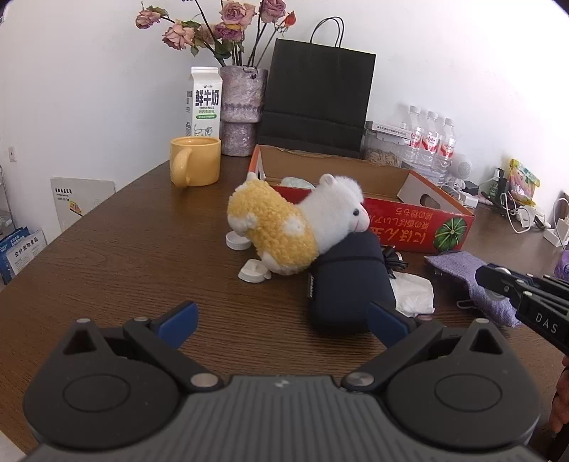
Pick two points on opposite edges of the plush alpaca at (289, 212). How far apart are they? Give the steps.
Real size ≈ 11.3 cm
Endpoints: (249, 238), (346, 177)
Size in the image = sqrt((346 - 249)^2 + (238 - 177)^2) = 115 px
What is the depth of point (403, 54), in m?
0.580
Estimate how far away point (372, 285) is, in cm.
20.9
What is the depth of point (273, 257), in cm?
23.4
